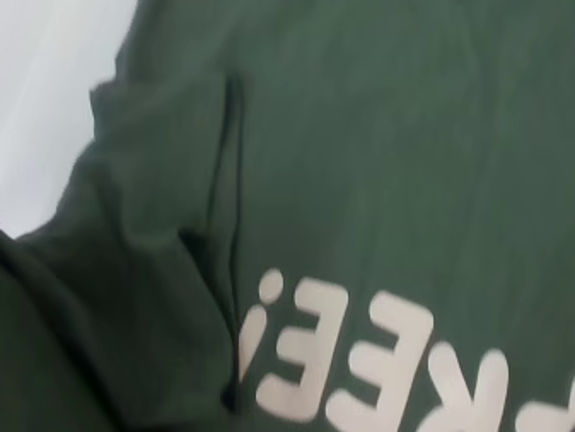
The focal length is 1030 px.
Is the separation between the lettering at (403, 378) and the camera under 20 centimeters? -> no
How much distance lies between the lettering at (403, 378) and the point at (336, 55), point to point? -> About 15 centimeters.
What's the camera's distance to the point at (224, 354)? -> Roughly 44 centimeters from the viewpoint.
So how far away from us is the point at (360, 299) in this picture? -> Around 40 centimeters.
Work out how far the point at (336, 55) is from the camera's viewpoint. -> Roughly 45 centimeters.
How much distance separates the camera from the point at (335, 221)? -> Its depth is about 42 centimeters.
